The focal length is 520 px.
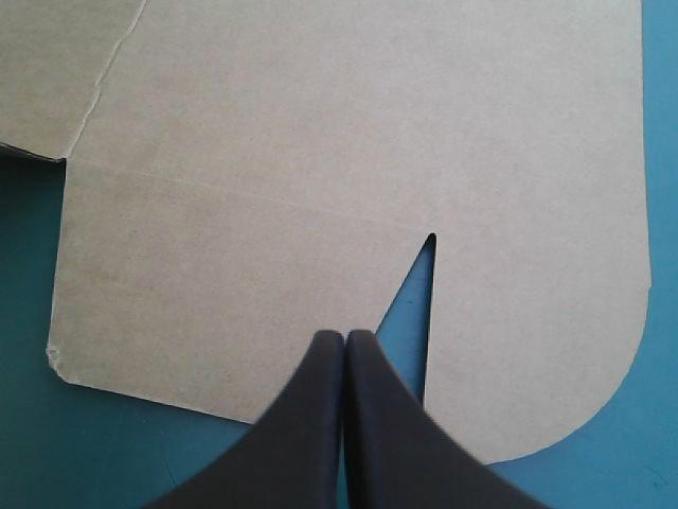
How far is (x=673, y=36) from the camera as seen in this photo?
0.278 metres

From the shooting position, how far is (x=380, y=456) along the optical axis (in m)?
0.071

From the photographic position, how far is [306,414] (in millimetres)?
83

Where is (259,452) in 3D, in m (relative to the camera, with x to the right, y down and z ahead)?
(-0.011, 0.030, 0.072)

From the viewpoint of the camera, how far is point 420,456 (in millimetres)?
71

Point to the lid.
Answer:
(319, 127)

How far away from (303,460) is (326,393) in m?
0.020

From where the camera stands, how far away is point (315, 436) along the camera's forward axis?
76 mm

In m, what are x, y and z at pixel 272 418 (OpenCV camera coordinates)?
(-0.010, 0.029, 0.081)

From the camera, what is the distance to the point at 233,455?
0.233 feet

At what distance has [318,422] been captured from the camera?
3.17 inches

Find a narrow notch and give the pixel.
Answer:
(421, 287)

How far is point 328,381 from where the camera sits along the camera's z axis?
0.094 meters
